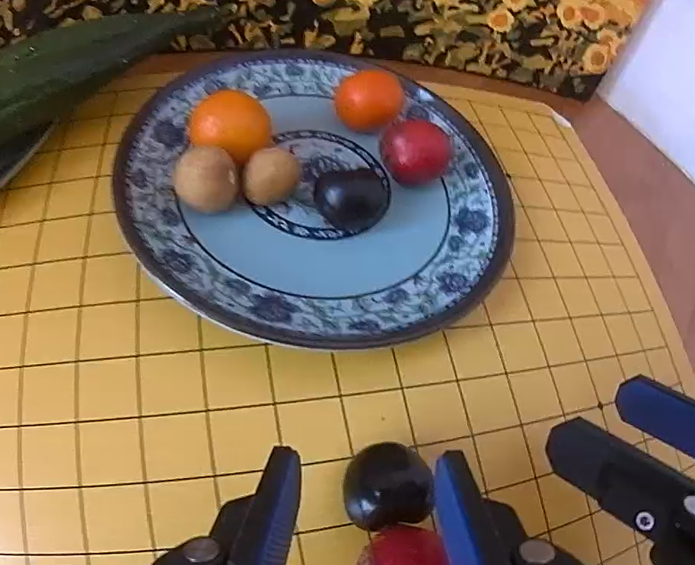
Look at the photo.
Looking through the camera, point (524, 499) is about 15.4 cm away.
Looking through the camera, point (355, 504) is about 12.6 cm away.
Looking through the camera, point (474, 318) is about 19.2 cm away.
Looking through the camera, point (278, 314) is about 16.1 cm away.
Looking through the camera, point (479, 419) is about 16.9 cm away.
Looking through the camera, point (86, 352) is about 14.8 cm away.
